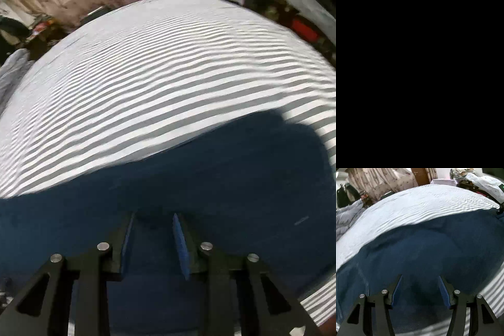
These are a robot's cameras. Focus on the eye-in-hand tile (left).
The camera is separated from the spot at (96, 92) by 23.8 cm.
The depth at the spot at (72, 264) is 5.5 cm.
Between the spot at (257, 162) and the spot at (191, 64), the one that lies farther from the camera is the spot at (191, 64).
The depth of the pants seen at (180, 186) is 13.9 cm.
As far as I can tell, the spot at (86, 298) is 3.7 cm from the camera.
